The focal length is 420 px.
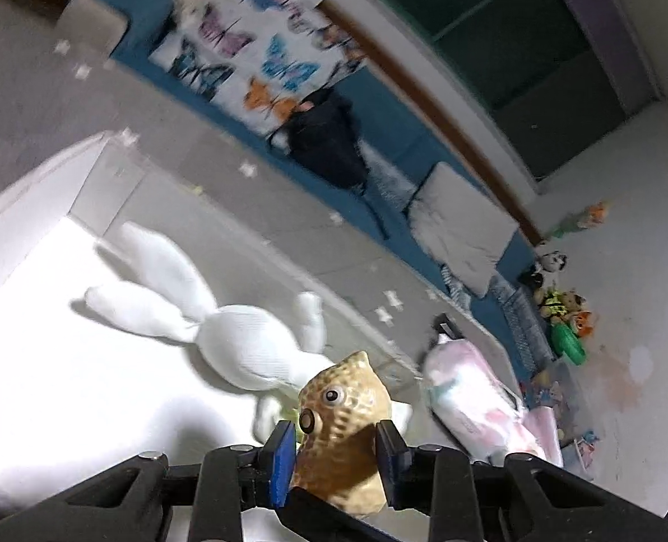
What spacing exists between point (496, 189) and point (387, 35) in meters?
1.19

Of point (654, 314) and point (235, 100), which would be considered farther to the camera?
point (654, 314)

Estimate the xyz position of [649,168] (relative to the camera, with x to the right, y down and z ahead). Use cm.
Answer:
(211.5, -79.1, 218.2)

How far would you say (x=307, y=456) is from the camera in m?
0.14

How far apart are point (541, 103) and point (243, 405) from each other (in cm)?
299.7

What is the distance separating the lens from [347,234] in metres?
0.54

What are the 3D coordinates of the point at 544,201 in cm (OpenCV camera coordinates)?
(154.3, -55.5, 278.8)

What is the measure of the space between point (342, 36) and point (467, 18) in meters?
1.23

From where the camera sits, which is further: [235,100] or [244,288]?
[235,100]

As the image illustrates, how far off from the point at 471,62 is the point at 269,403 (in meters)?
2.70

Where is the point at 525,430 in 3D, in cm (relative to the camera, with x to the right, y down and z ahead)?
(25.6, 20.5, 48.4)

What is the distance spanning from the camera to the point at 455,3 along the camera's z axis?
2.08 m

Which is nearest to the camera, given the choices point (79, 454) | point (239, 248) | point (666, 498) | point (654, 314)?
point (79, 454)

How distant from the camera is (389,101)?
5.693 feet

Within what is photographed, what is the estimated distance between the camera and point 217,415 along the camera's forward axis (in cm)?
23.3

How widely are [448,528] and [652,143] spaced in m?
3.28

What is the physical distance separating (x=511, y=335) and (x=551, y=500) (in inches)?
90.04

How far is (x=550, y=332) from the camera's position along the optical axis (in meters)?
2.10

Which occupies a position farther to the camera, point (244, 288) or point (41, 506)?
point (244, 288)

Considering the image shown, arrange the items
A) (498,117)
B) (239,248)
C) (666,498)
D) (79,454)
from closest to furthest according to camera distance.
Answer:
(79,454)
(239,248)
(666,498)
(498,117)

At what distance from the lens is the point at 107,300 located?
201 millimetres

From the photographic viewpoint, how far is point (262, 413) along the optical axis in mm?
253

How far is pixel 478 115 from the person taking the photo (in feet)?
7.88
